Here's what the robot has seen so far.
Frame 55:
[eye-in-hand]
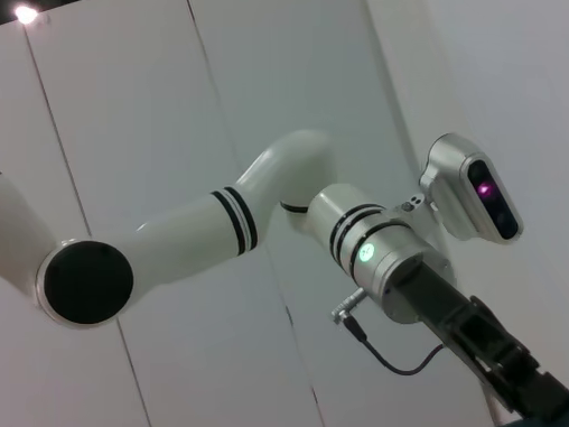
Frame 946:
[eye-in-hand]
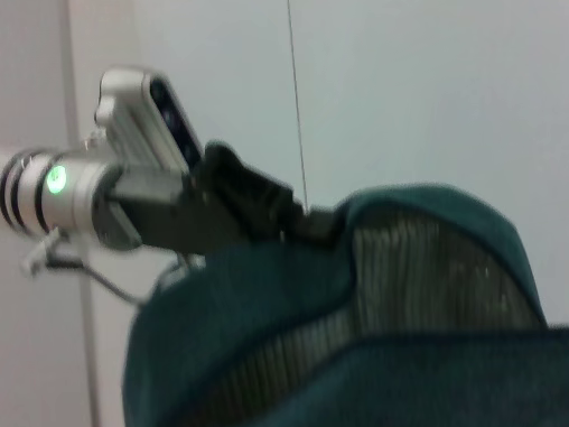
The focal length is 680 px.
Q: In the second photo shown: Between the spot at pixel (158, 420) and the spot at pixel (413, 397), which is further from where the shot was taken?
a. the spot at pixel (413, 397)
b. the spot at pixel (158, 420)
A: b
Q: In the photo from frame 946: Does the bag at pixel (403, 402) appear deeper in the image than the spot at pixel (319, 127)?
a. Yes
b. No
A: b
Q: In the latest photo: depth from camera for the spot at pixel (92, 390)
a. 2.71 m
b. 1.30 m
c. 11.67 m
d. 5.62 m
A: b
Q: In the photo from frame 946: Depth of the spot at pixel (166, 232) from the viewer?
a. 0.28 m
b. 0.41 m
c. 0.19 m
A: b
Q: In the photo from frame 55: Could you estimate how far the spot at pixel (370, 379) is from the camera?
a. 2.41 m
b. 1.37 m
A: b
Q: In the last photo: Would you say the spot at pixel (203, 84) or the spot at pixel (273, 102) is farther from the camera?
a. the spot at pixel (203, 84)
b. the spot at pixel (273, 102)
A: a
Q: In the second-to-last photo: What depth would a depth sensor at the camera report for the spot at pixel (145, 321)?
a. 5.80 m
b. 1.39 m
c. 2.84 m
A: b
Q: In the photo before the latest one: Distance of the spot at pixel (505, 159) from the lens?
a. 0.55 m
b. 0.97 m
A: b
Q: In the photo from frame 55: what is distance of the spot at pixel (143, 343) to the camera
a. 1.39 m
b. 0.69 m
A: a
